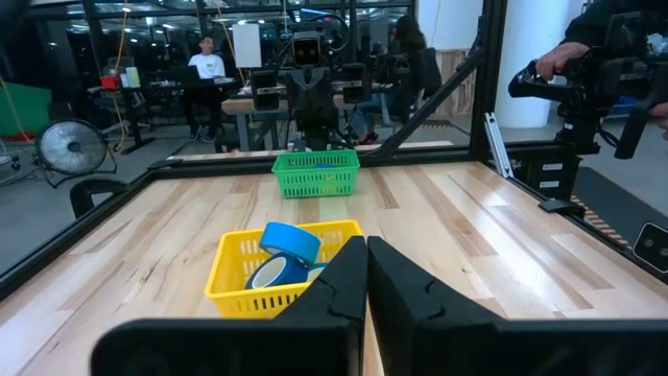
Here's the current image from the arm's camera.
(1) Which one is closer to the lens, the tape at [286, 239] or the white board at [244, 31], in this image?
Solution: The tape.
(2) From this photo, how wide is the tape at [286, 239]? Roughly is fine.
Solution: 3 cm.
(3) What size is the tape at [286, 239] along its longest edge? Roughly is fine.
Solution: 6 cm.
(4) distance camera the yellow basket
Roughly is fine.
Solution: 29 cm.
